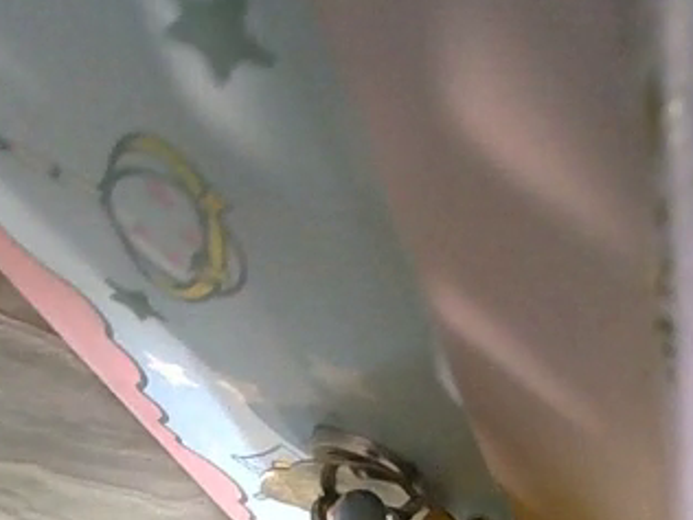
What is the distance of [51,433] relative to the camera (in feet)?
0.357

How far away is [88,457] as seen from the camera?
11.6 cm

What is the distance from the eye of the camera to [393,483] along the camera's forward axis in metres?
0.088

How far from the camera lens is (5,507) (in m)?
0.105

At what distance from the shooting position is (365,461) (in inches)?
3.55

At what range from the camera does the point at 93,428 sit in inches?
4.53

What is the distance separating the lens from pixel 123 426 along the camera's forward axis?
0.120 m
